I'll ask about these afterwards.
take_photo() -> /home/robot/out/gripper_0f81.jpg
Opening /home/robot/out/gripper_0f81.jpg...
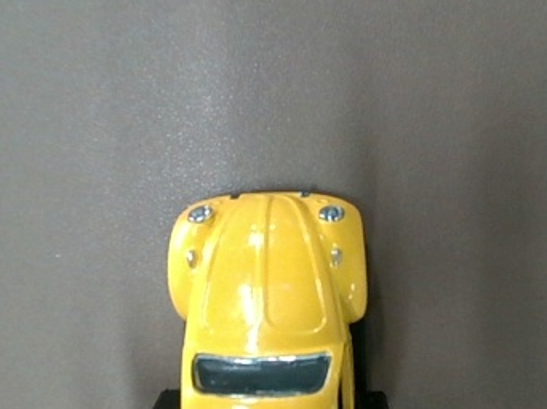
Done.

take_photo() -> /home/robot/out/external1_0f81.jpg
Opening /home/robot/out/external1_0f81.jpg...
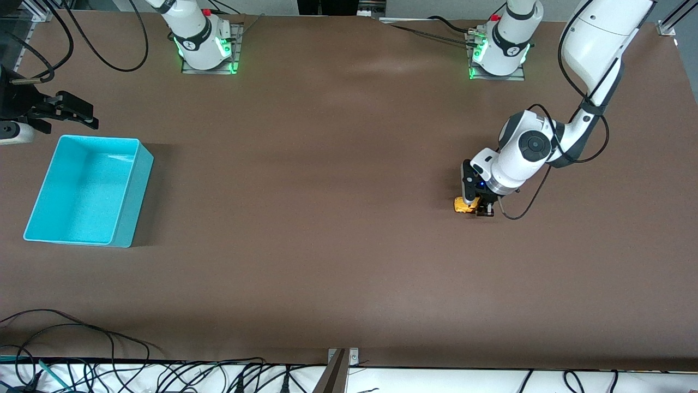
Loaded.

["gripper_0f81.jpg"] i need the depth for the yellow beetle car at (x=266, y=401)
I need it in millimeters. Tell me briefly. The depth is 128 mm.
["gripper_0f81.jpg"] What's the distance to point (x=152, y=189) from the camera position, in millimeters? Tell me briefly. About 166 mm.
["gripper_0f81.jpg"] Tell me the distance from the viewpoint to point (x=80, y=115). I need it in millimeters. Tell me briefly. It's roughly 167 mm from the lens.
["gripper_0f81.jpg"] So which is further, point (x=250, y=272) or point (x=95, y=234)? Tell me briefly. That would be point (x=95, y=234).
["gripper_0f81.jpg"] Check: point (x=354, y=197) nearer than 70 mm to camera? No.
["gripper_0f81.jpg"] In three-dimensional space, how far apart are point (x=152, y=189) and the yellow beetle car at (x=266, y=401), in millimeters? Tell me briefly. 66 mm
